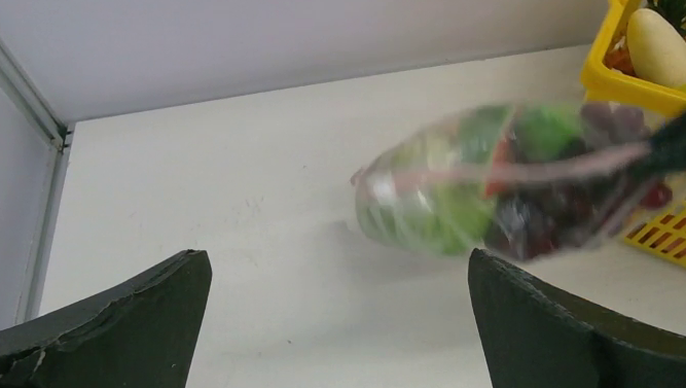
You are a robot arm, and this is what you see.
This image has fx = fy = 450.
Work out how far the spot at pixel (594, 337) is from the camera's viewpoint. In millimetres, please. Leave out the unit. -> 76
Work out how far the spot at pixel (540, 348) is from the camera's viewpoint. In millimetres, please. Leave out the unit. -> 94
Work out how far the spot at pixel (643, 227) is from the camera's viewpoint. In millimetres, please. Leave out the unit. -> 519
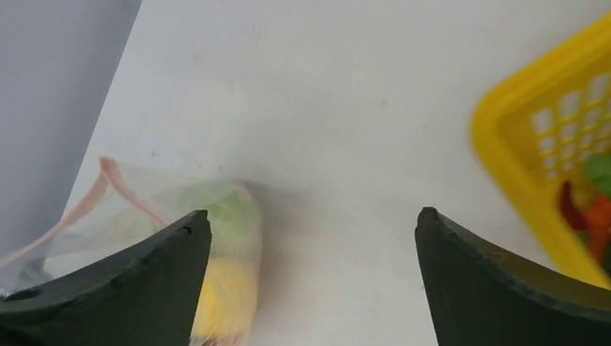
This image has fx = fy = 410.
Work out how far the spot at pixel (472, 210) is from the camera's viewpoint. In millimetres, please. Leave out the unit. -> 403
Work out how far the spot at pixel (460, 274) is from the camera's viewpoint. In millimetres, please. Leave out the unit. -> 102
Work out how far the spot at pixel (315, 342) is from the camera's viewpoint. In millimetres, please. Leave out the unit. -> 455
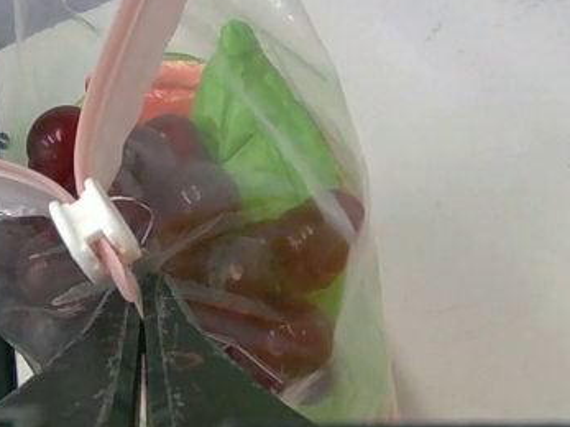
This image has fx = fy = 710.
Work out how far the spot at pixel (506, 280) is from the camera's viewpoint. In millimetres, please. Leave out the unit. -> 442
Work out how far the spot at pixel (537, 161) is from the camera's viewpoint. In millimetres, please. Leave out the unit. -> 492
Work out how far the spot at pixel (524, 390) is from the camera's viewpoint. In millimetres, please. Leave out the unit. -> 399
